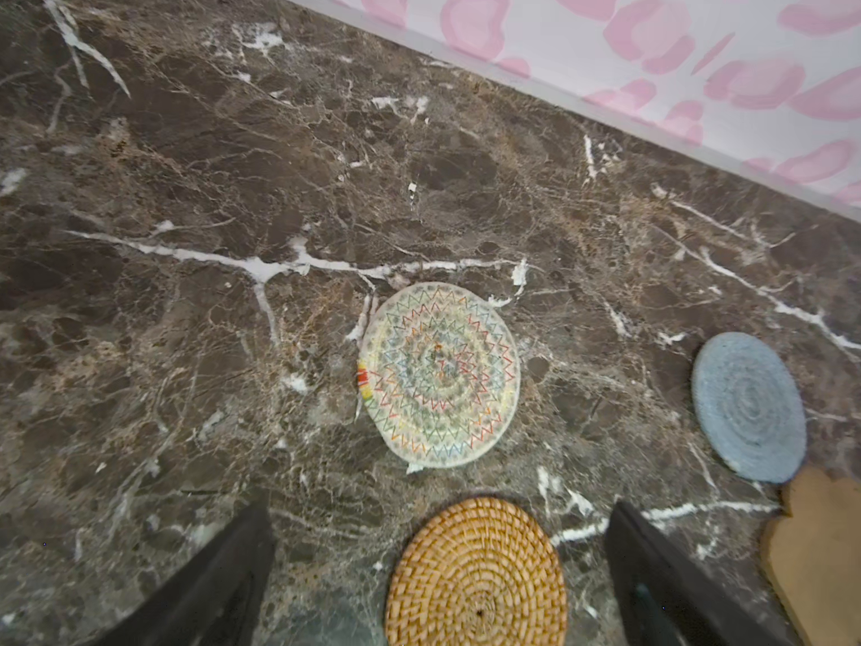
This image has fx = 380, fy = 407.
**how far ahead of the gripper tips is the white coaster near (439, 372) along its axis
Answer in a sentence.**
Only counting the approach direction, the white coaster near (439, 372) is forward of the fingertip plane by 13.3 cm.

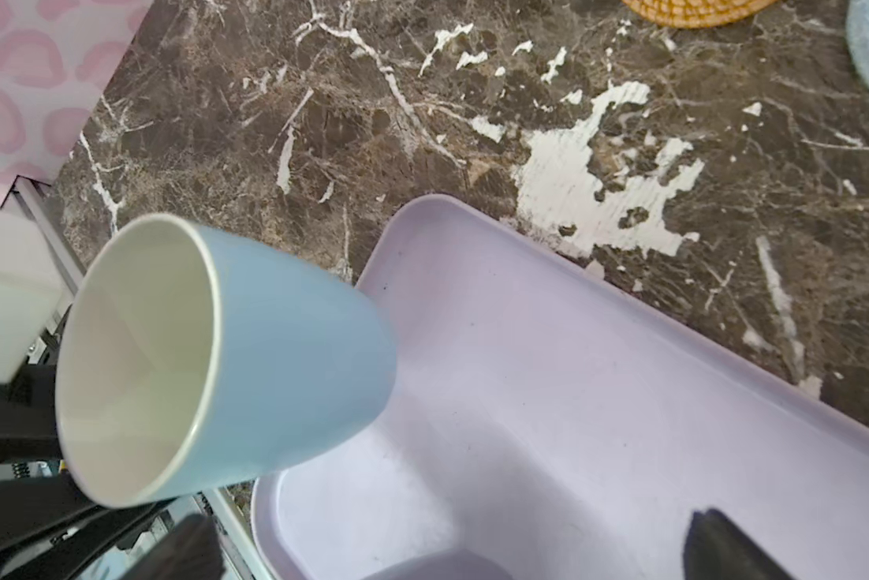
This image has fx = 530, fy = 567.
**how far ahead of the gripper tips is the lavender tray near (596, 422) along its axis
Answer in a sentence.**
Only counting the approach direction, the lavender tray near (596, 422) is forward of the fingertip plane by 12.2 cm.

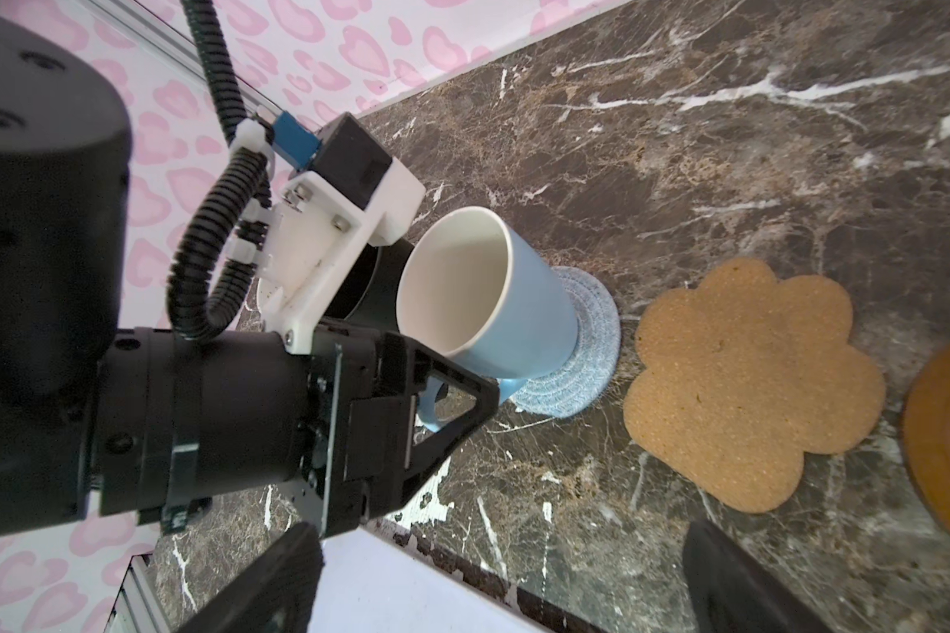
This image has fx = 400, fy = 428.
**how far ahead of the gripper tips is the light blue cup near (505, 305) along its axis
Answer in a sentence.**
Only counting the approach direction, the light blue cup near (505, 305) is forward of the fingertip plane by 11.3 cm.

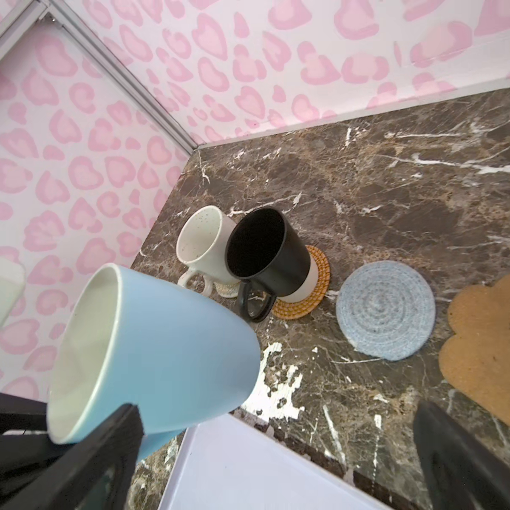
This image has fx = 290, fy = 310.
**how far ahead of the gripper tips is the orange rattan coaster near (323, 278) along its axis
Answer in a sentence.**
Only counting the approach direction, the orange rattan coaster near (323, 278) is forward of the fingertip plane by 26.5 cm.

